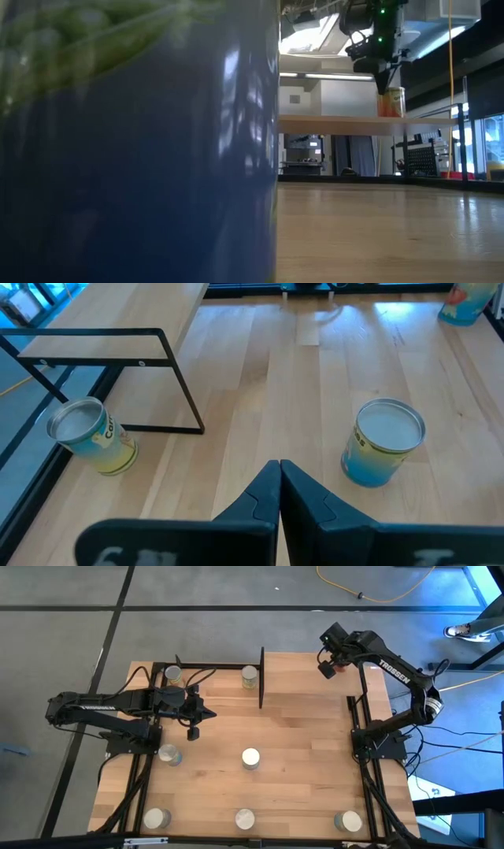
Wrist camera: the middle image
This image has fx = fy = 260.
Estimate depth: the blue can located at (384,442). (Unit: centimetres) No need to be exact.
It's roughly 26 centimetres from the lens.

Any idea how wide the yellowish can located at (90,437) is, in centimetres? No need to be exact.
I'd put it at 6 centimetres.

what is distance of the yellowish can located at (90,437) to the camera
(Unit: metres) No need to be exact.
Roughly 0.30 metres.

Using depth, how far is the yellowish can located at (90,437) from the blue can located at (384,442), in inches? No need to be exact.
Approximately 13 inches.

